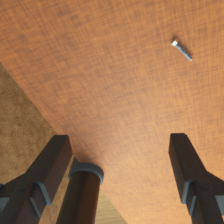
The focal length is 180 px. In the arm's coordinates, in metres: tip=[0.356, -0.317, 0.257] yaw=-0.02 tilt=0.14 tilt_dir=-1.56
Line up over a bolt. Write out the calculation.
Bolt: at (180, 49)
Going straight down, the gripper lands at: (126, 49)
Error right in the picture ≈ 0.082 m
Error up in the picture ≈ 0.002 m
Picture right, in the arm's axes = (cos(yaw), sin(yaw)) = (cos(-0.02), sin(-0.02)) = (1.000, -0.020)
Picture up, in the arm's axes = (-sin(yaw), cos(yaw)) = (0.020, 1.000)
Move = error right × picture right + error up × picture up = 0.082 × (1.000, -0.020) + 0.002 × (0.020, 1.000) = (0.082, 0.000) m
New position = tip + move = (0.356, -0.317) + (0.082, 0.000) = (0.438, -0.317) m
Distance to move = √(0.082² + 0.000²) = 0.082 m
Lined up already (within 0.02 m)? 0.082 ≥ 0.02, so no
